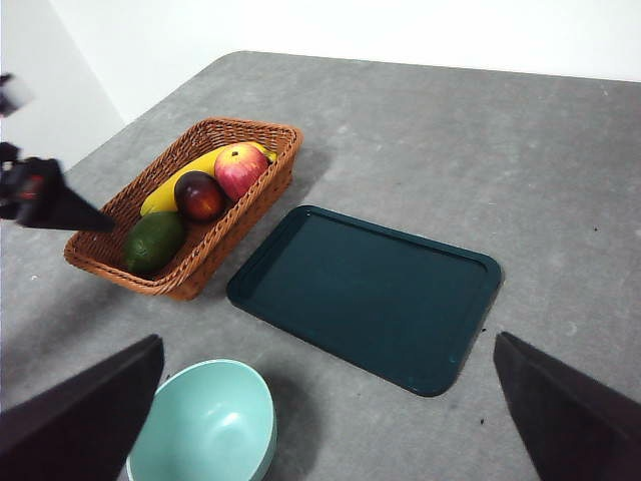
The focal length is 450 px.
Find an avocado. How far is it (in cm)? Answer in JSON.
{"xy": [153, 242], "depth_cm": 51.9}
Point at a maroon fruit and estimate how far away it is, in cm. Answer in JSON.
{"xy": [198, 195], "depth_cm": 55.9}
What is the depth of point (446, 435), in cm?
36.4
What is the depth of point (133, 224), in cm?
59.7
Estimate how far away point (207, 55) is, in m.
1.032
